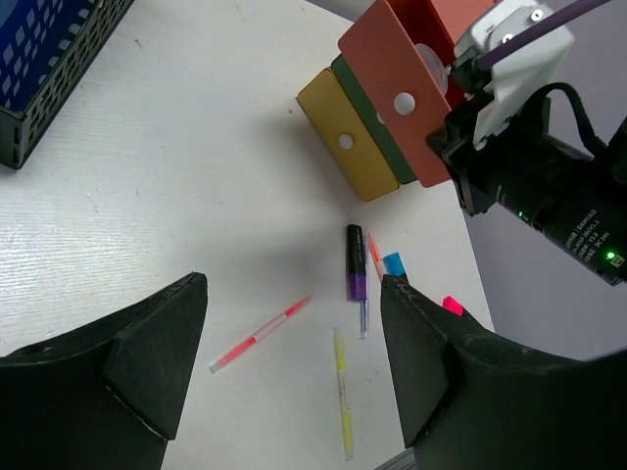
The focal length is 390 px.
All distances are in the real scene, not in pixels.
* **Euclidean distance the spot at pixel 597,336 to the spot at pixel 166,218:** 70.0 centimetres
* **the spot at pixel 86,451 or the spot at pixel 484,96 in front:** the spot at pixel 86,451
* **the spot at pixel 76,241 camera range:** 33.9 centimetres
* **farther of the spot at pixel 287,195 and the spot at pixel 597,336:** the spot at pixel 597,336
